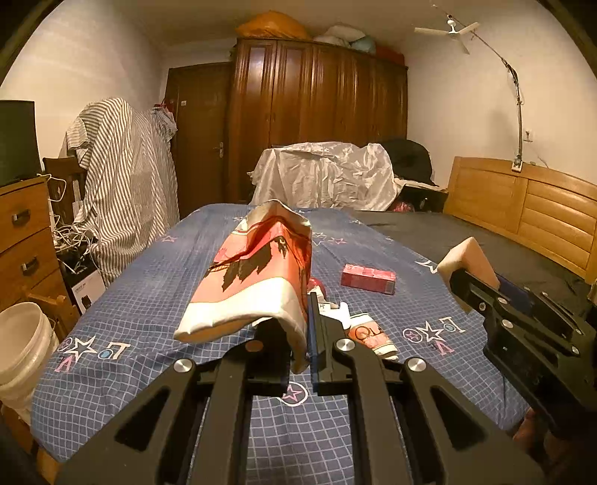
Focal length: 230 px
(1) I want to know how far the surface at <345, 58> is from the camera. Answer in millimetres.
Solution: 1775 mm
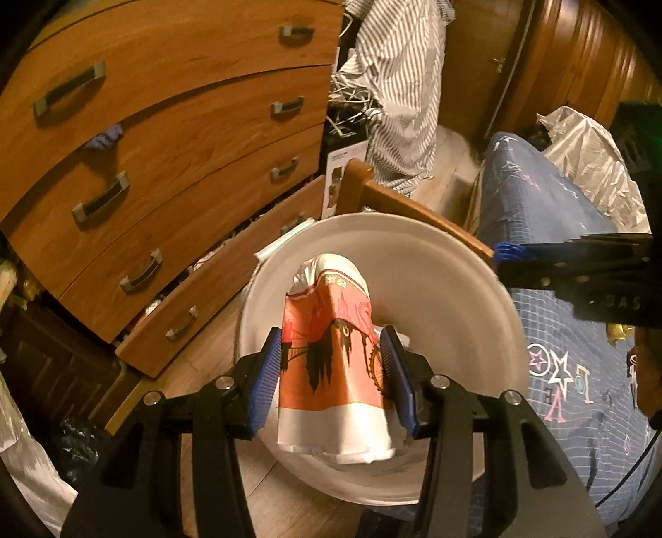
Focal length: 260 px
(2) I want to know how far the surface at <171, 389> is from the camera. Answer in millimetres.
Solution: 548 mm
